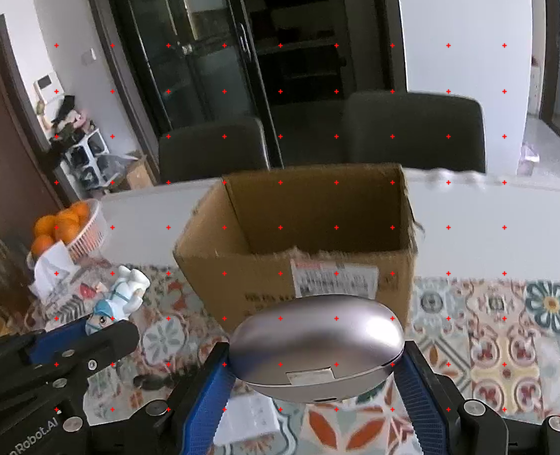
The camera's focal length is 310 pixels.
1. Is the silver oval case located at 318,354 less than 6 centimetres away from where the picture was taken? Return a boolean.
False
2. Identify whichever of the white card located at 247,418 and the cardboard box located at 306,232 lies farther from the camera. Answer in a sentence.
Of the white card located at 247,418 and the cardboard box located at 306,232, the one farther from the camera is the cardboard box.
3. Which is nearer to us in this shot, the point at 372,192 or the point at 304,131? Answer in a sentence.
Between the point at 372,192 and the point at 304,131, the one more in the foreground is the point at 372,192.
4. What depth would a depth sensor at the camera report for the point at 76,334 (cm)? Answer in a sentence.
Along the camera's viewing axis, the point at 76,334 is 14.6 centimetres out.
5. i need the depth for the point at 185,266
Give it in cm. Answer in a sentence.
The camera sees the point at 185,266 at a depth of 30.8 centimetres.
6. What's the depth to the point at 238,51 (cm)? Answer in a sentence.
The distance from the camera to the point at 238,51 is 141.8 centimetres.
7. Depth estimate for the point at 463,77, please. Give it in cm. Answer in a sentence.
Judging by eye, the point at 463,77 is 108.4 centimetres from the camera.
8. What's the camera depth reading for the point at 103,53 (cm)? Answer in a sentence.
The point at 103,53 has a depth from the camera of 145.0 centimetres.
